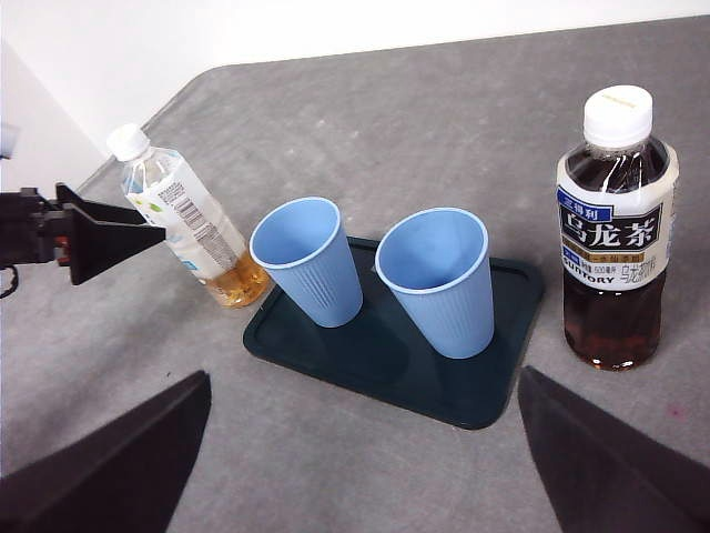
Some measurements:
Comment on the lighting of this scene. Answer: The scene is brightly and fairly evenly lit, with only soft shadows on the surface.
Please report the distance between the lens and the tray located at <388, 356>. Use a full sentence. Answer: The camera is separated from the tray located at <388, 356> by 43.7 centimetres.
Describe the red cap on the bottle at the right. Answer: The cap on the bottle at the right is white, not red.
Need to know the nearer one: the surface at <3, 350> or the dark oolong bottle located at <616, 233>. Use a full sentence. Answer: Weighing the surface at <3, 350> against the dark oolong bottle located at <616, 233> for camera distance, the nearer is the dark oolong bottle located at <616, 233>.
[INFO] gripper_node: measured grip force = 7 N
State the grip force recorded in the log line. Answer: The recorded grip force is 7 N.
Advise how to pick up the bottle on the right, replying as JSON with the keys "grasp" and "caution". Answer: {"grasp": "close the fingers around the sides of the bottle body", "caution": "keep it upright and avoid squeezing too hard, as it holds liquid"}
